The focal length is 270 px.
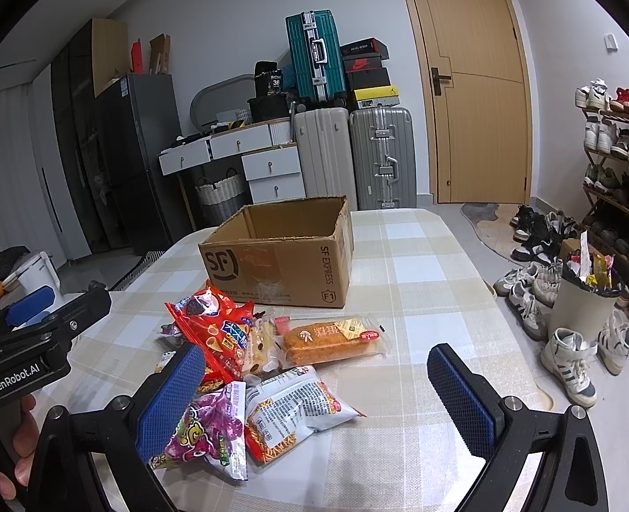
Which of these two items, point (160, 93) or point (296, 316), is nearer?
point (296, 316)

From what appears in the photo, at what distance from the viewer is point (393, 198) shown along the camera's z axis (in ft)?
4.966

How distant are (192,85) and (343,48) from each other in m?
1.198

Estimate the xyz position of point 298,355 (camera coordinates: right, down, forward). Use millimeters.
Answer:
(-15, 91, 237)

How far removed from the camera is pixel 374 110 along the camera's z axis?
1310 millimetres

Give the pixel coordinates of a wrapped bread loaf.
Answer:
[330,336]

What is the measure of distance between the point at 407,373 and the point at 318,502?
0.486ft

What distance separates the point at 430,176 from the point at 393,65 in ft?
2.964

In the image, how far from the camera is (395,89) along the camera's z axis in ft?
4.392

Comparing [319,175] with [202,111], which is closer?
[319,175]

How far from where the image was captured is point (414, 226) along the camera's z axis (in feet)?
1.766

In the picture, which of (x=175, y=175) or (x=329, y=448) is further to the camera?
(x=175, y=175)

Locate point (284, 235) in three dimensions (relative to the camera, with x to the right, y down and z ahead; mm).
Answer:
(-54, -36, 484)

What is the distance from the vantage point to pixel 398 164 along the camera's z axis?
1409 mm

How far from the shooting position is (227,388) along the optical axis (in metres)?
0.197

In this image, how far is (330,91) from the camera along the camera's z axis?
133.3 centimetres

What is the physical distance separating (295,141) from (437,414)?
1533 mm

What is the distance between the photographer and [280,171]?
154.7 centimetres
